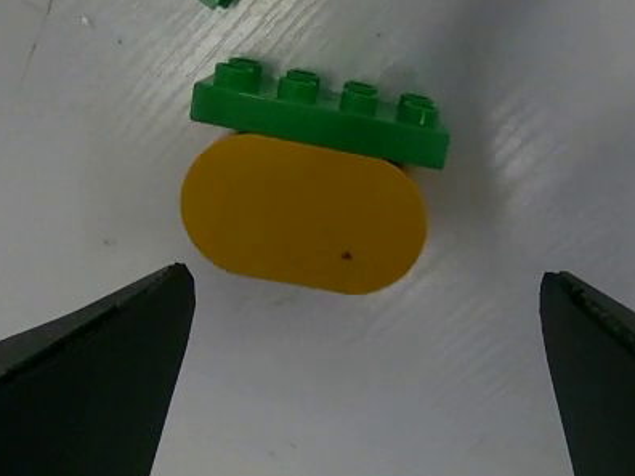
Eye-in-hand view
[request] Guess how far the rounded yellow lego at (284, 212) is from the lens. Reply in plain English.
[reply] From the lens, the rounded yellow lego at (284, 212) is about 6.2 in away.
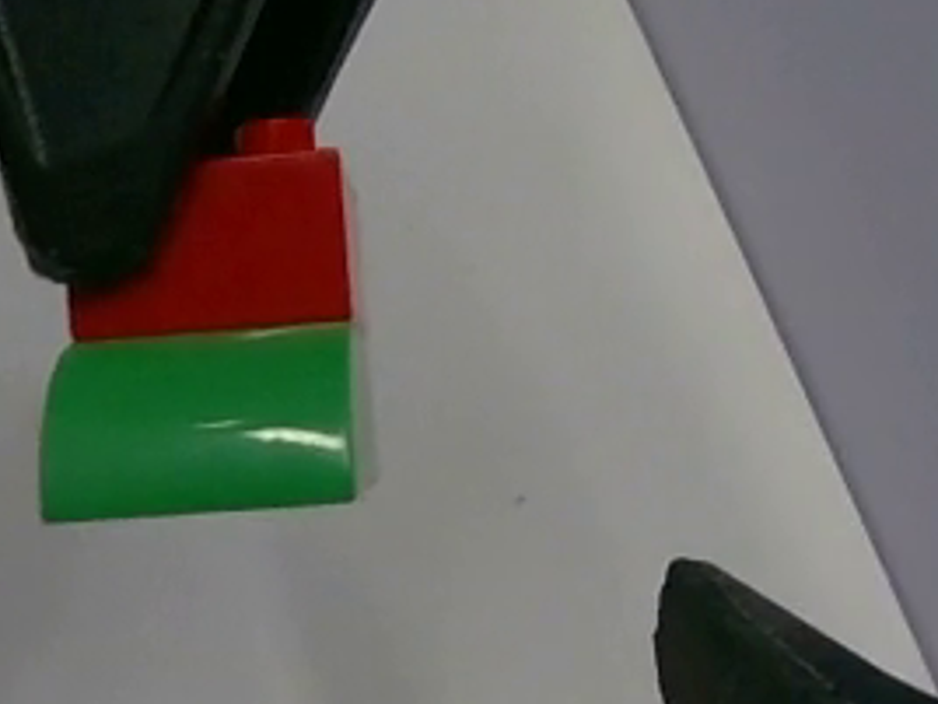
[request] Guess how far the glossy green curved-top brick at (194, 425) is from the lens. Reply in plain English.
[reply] From the lens, the glossy green curved-top brick at (194, 425) is about 5.5 in away.
